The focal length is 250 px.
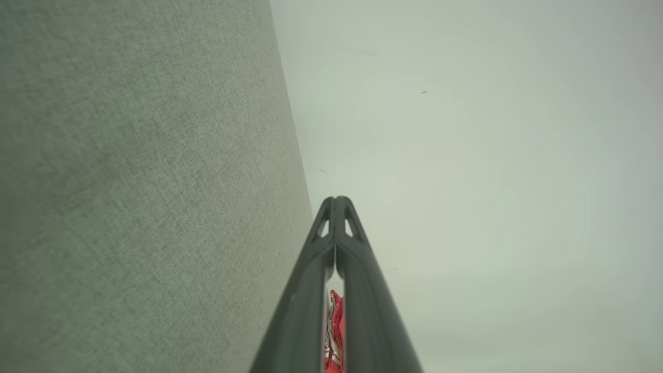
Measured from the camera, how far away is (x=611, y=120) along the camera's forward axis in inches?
17.90

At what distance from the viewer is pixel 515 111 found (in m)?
0.473

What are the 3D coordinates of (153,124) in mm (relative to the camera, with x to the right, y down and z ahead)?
(-113, -47, 153)

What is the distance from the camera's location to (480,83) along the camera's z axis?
45.9cm

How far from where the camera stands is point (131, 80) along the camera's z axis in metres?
0.138

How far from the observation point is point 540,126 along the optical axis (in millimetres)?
479

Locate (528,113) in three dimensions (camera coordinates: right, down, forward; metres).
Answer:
(0.376, -0.165, 0.471)

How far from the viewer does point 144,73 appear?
0.485 ft

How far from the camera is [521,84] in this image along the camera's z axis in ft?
1.479

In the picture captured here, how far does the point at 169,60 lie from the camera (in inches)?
6.60

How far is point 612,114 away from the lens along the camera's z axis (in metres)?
0.450
